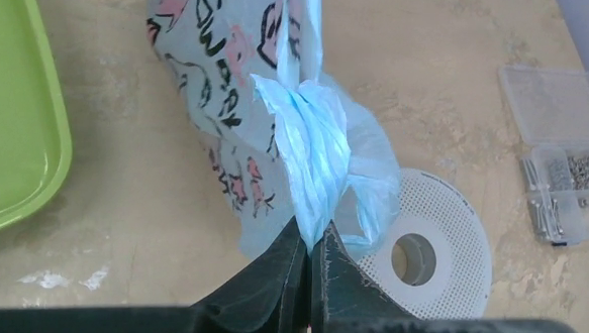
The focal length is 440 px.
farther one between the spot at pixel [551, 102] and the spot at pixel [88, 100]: spot at pixel [551, 102]
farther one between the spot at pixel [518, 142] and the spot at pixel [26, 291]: spot at pixel [518, 142]
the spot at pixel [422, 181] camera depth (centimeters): 48.0
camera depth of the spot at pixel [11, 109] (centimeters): 44.9
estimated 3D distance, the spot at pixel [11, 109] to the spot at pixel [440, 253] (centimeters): 46.3
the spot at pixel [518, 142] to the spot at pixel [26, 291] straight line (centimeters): 62.9
